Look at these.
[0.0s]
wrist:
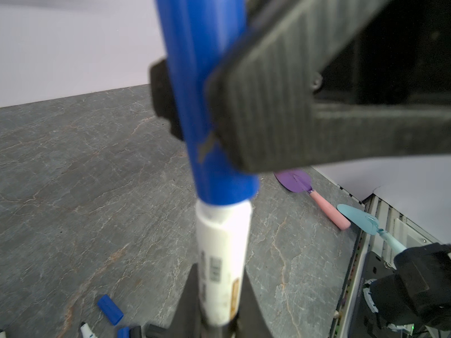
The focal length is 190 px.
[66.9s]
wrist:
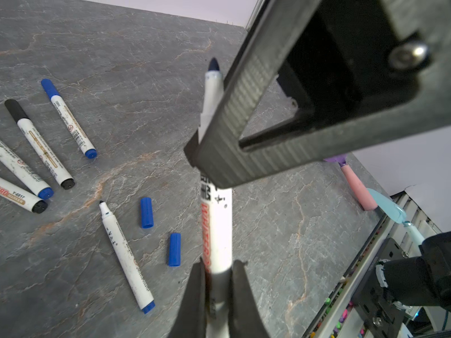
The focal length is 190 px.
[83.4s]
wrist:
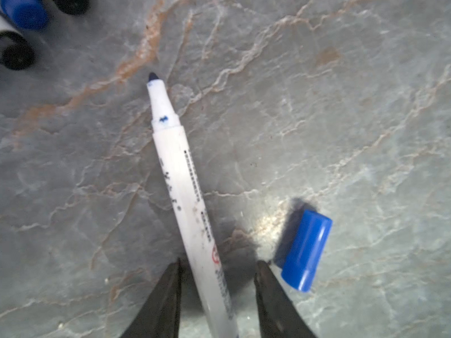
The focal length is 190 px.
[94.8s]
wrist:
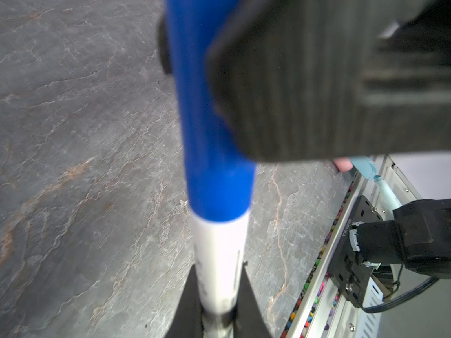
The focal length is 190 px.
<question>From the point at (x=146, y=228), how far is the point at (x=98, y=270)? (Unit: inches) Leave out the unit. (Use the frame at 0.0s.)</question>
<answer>3.3</answer>
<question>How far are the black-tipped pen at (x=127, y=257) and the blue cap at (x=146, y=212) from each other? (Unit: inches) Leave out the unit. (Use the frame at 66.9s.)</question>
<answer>1.9</answer>
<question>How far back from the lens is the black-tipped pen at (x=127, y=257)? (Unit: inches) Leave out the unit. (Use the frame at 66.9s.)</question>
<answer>7.7</answer>
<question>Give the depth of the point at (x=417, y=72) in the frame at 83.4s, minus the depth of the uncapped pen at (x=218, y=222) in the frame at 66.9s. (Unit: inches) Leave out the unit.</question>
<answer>0.8</answer>
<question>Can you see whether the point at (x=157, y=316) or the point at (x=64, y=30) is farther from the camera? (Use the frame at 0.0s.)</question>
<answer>point at (x=64, y=30)</answer>
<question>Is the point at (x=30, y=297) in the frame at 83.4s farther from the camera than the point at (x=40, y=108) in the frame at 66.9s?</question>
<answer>no</answer>
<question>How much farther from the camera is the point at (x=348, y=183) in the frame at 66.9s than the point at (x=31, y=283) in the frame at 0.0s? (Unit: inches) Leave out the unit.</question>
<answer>8.8</answer>
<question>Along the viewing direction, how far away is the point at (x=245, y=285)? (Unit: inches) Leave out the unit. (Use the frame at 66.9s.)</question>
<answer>3.1</answer>
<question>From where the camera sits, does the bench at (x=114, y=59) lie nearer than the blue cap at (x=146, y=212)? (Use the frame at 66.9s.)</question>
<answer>no</answer>
